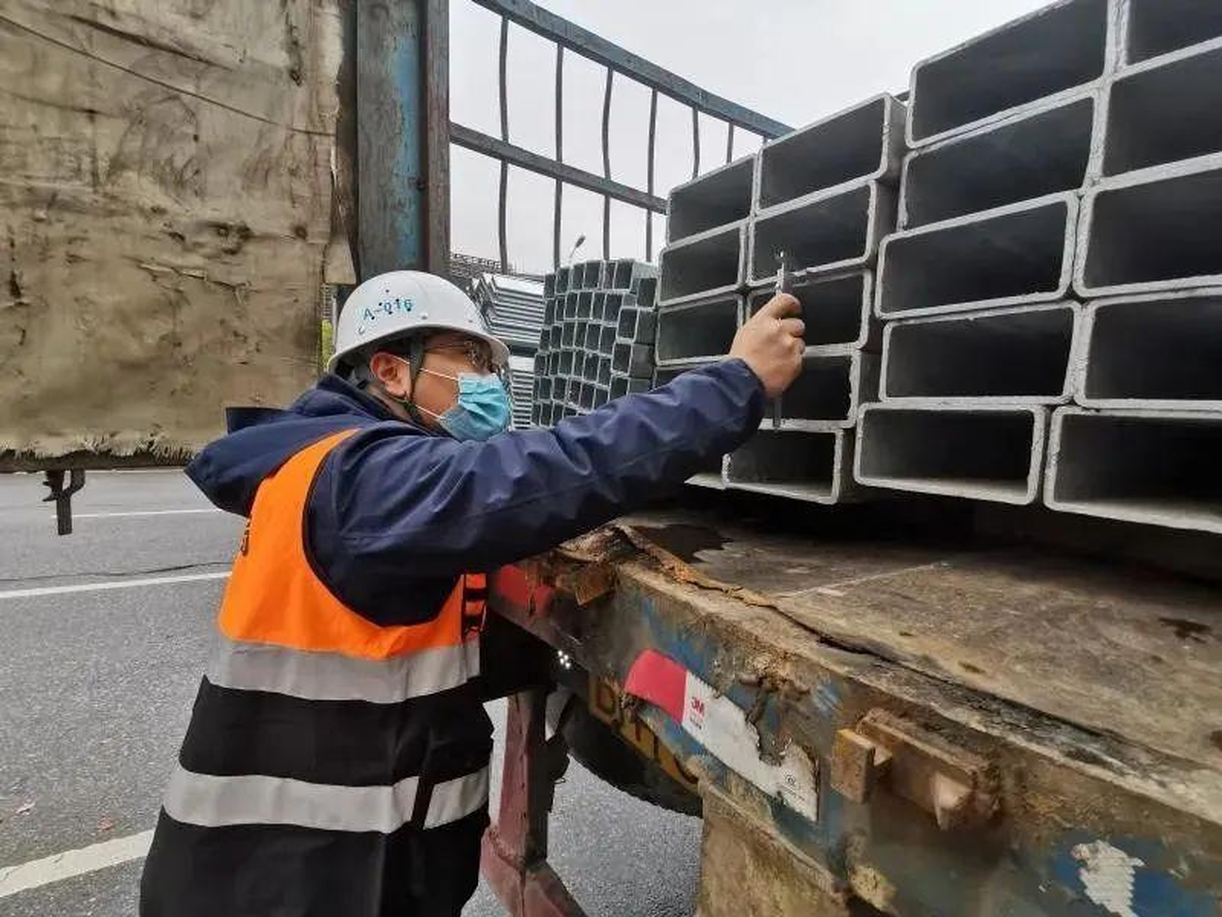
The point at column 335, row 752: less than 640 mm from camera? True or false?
false
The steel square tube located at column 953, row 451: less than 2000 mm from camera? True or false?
true
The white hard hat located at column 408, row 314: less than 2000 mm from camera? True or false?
true
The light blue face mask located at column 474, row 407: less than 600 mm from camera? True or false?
false
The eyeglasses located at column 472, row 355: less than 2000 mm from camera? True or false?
true
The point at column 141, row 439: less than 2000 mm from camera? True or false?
true
